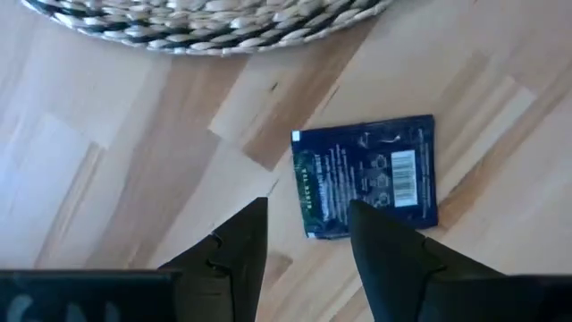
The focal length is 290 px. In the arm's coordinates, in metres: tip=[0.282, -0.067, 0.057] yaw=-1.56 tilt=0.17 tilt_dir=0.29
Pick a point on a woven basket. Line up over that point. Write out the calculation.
Woven basket: at (205, 22)
Going straight down, the gripper lands at: (311, 179)
Offset right in the picture ≈ -0.054 m
Offset up in the picture ≈ 0.083 m
Picture right, in the arm's axes = (cos(yaw), sin(yaw)) = (cos(-1.56), sin(-1.56)) = (0.011, -1.000)
Picture up, in the arm's axes = (-sin(yaw), cos(yaw)) = (1.000, 0.011)
Move = offset right * picture right + offset up * picture up = -0.054 * (0.011, -1.000) + 0.083 * (1.000, 0.011) = (0.082, 0.055) m
Target = tip + move = (0.282, -0.067) + (0.082, 0.055) = (0.364, -0.012) m
Length of the move = sqrt(0.082^2 + 0.055^2) = 0.099 m
Lined up before the move (within 0.02 m)? 0.099 >= 0.02, so no
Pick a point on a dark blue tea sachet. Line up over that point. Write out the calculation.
Dark blue tea sachet: at (368, 177)
Going straight down, the gripper lands at: (311, 179)
Offset right in the picture ≈ 0.032 m
Offset up in the picture ≈ 0.002 m
Picture right, in the arm's axes = (cos(yaw), sin(yaw)) = (cos(-1.56), sin(-1.56)) = (0.011, -1.000)
Picture up, in the arm's axes = (-sin(yaw), cos(yaw)) = (1.000, 0.011)
Move = offset right * picture right + offset up * picture up = 0.032 * (0.011, -1.000) + 0.002 * (1.000, 0.011) = (0.002, -0.032) m
Target = tip + move = (0.282, -0.067) + (0.002, -0.032) = (0.284, -0.099) m
Length of the move = sqrt(0.002^2 + (-0.032)^2) = 0.032 m
Lined up before the move (within 0.02 m)? 0.032 >= 0.02, so no
